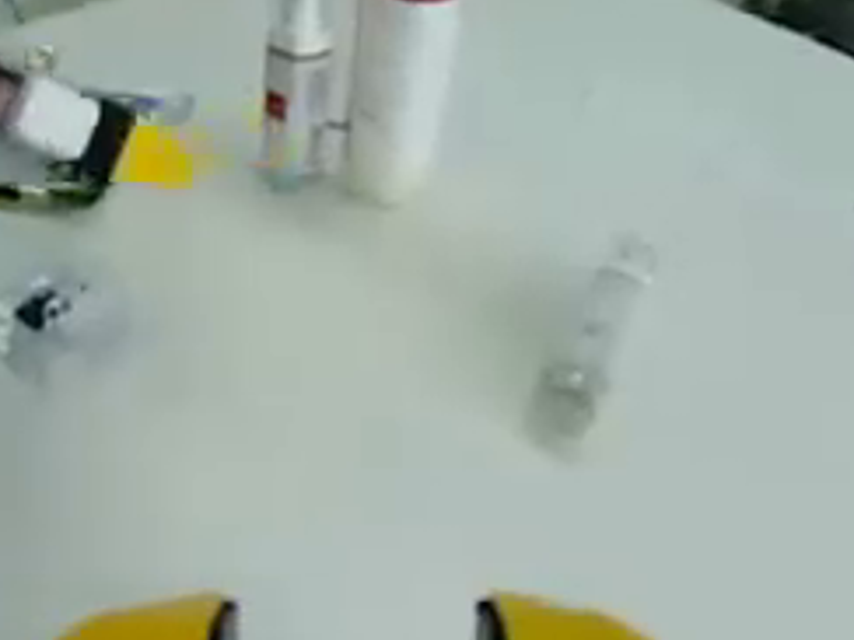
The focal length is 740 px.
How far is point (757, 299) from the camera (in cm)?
36.4
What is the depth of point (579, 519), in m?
0.248
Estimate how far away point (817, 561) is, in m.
0.232
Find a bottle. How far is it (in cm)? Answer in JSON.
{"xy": [411, 12], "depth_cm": 33.0}
